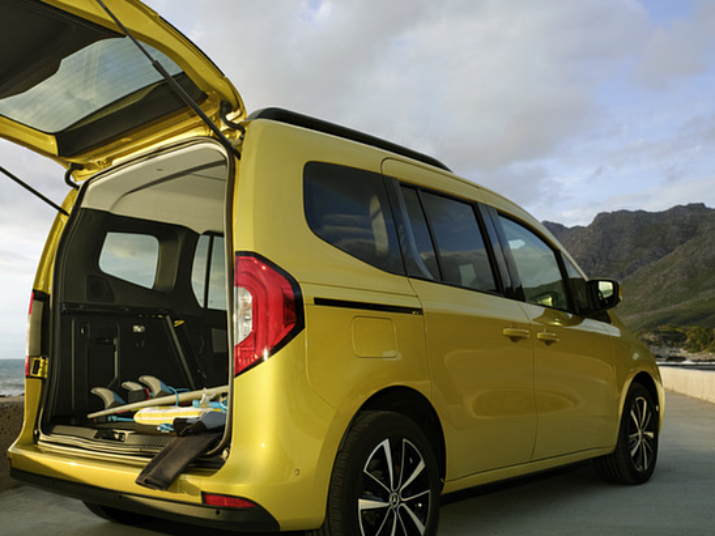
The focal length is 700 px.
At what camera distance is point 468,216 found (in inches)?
155

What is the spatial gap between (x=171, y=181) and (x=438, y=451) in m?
1.99

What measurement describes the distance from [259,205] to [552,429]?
2343 mm

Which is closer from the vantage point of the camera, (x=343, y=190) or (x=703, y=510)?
(x=343, y=190)

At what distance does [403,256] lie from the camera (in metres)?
3.22

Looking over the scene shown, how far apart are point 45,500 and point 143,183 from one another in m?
2.35

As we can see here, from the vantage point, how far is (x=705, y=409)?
1217 cm

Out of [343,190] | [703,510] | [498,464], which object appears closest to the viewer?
[343,190]

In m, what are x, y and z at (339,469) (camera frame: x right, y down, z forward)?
(-0.07, 0.77, 2.61)

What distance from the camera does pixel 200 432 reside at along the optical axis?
2.65 metres

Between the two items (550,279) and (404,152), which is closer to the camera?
(404,152)

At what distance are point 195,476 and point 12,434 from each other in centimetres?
269

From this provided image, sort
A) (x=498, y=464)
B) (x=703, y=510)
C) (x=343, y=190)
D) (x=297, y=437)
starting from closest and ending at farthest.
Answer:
1. (x=297, y=437)
2. (x=343, y=190)
3. (x=498, y=464)
4. (x=703, y=510)

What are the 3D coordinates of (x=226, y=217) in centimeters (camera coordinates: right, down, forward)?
(-51, -19, 266)

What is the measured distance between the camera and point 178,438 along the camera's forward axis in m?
2.63

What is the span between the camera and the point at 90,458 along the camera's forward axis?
9.33 ft

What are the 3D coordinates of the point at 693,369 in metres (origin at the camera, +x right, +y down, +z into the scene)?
(7.32, 2.34, 16.86)

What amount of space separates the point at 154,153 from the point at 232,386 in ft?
4.33

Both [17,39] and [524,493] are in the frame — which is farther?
[524,493]

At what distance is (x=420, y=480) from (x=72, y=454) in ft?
5.10

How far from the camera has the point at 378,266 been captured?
3.04 meters

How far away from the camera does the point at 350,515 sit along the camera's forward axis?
2612 millimetres

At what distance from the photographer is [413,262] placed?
3274 mm
